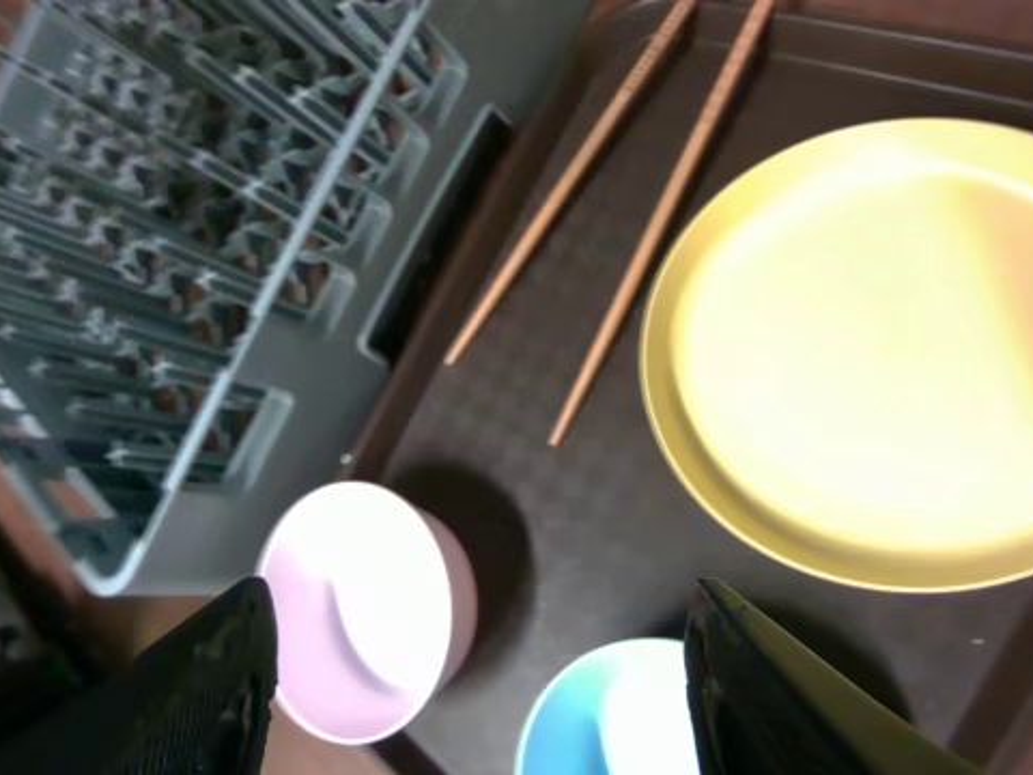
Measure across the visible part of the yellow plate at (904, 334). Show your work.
True span ≈ 18.3 cm
Opposite edges: (903, 121), (903, 588)
Span in pixels = 588 - 121 = 467 px
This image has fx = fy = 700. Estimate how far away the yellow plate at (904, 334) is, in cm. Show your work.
Depth = focal length × true span / span in pixels = 700 × 18.3 / 467 = 27.4 cm
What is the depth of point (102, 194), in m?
0.556
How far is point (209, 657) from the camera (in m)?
0.073
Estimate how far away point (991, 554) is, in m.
0.247
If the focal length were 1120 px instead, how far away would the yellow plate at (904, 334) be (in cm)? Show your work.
Depth = focal length × true span / span in pixels = 1120 × 18.3 / 467 = 43.9 cm
